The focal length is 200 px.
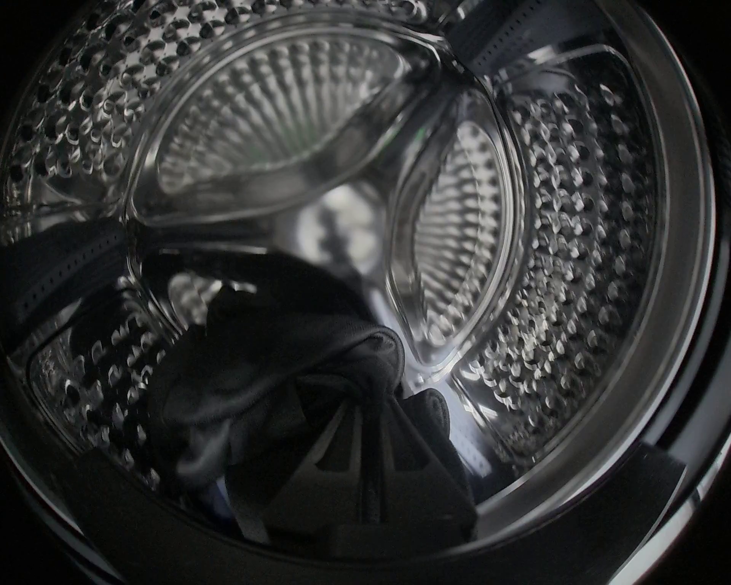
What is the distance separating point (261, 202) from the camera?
145 mm

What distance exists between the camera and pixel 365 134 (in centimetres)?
13.7

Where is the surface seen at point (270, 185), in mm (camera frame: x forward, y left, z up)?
(140, 77, 87)

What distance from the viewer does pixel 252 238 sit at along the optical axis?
15.8cm

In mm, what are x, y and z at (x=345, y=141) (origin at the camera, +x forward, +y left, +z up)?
(137, 16, 123)

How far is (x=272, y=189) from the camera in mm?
142

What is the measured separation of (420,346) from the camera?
25.1cm

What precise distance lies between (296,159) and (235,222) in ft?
0.25

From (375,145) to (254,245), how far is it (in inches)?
5.30

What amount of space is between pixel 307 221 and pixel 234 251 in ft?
0.26

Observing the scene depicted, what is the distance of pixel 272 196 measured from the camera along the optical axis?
0.471 ft

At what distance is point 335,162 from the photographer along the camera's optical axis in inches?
5.51

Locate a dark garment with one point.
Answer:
(267, 358)

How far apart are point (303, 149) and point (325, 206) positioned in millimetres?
53

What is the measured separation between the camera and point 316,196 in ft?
0.48

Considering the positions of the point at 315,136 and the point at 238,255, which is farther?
the point at 238,255
